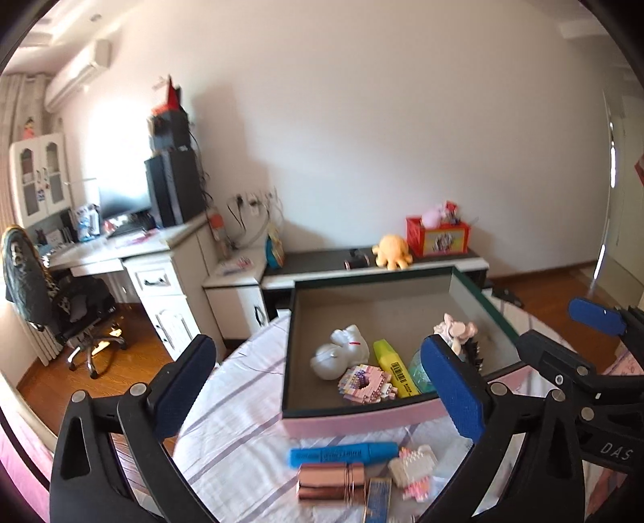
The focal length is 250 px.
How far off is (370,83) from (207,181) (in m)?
1.059

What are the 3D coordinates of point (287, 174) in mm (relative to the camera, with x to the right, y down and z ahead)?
(-150, -480, 1263)

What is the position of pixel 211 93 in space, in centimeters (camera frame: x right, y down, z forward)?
(-58.8, -96.1, 105.3)

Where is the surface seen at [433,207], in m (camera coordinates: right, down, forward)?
(0.696, -0.338, 1.325)

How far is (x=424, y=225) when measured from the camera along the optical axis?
1.244m

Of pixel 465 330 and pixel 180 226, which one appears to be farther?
pixel 180 226

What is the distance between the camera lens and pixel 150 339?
54.19 inches

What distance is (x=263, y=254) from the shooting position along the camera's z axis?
4.277 feet

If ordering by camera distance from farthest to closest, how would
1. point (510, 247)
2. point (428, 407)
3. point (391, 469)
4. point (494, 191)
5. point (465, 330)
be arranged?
point (510, 247) > point (494, 191) > point (465, 330) > point (428, 407) > point (391, 469)

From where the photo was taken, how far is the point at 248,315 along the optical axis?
1185 mm

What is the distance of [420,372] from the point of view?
240 millimetres

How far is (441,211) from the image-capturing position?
1.243 metres

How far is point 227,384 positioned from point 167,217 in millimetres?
1025

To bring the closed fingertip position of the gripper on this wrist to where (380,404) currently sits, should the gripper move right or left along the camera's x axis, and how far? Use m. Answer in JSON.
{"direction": "right", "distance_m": 0.056}

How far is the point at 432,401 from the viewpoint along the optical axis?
184 mm

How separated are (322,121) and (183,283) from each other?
104.1cm

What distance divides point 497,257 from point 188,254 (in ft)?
6.379

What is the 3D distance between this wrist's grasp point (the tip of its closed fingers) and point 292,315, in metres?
0.195

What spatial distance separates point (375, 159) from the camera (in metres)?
1.225

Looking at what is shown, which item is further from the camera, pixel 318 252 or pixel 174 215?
pixel 318 252

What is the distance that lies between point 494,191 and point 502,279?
27.32 inches

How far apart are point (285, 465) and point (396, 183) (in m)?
1.358

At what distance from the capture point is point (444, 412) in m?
0.199

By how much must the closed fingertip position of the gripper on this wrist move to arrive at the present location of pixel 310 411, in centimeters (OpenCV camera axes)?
(-0.5, 9.3, 5.7)

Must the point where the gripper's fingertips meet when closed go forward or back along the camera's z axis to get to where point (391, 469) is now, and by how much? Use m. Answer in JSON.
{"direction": "forward", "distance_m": 0.022}

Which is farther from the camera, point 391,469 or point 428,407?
point 428,407

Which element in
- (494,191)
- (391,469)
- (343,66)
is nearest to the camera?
(391,469)
